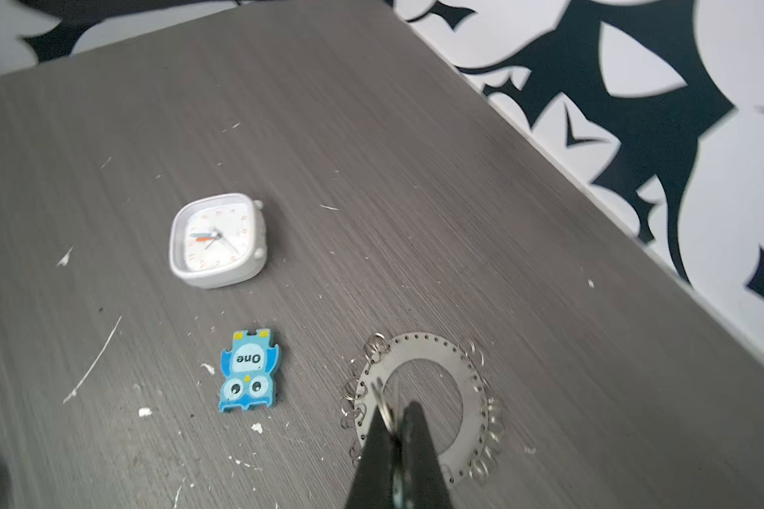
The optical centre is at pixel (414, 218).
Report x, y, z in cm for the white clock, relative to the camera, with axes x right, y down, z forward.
(-19.8, 0.6, 36.8)
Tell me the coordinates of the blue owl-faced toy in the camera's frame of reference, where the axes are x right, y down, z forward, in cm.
(-14.7, 12.5, 32.8)
